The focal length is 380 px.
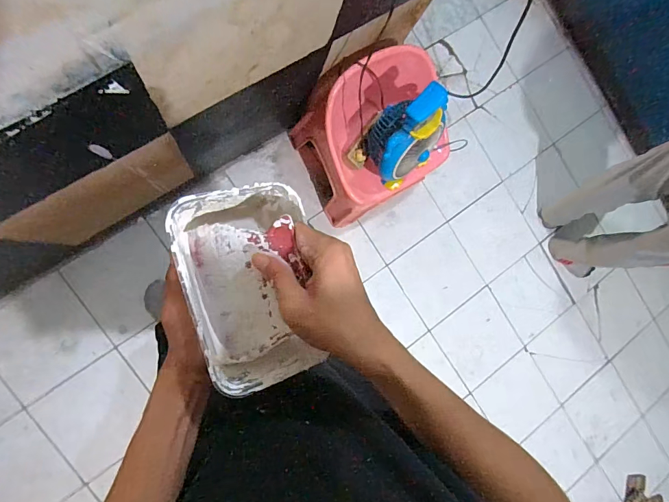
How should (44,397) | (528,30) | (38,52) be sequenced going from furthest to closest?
(528,30) > (44,397) > (38,52)

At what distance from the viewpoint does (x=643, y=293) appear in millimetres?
1561

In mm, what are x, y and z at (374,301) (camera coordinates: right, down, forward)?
(145, 182, 1389)

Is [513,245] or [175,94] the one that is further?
[513,245]

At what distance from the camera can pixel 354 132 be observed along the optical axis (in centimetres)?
112.9

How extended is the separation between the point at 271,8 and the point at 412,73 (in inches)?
20.52

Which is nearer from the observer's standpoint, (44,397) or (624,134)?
(44,397)

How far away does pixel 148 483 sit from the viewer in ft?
1.036

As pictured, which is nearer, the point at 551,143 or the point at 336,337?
the point at 336,337

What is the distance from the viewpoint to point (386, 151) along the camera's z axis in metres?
0.954

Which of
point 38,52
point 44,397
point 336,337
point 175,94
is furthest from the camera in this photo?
point 44,397

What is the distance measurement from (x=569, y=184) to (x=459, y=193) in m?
0.439

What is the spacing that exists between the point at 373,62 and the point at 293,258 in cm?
82.5

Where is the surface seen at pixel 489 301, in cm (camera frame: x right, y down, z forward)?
(58.2, 18.9, 144.0)

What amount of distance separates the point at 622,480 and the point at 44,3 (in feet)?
7.110

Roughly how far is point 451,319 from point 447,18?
1.127 metres

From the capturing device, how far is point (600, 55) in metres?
1.467

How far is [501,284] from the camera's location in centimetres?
144.5

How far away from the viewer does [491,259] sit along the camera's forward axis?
1.441 meters

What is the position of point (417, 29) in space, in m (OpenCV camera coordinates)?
(0.299, -0.796, 1.380)

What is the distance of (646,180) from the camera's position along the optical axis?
1.038 meters

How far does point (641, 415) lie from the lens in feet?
5.077

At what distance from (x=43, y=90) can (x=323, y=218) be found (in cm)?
94.3
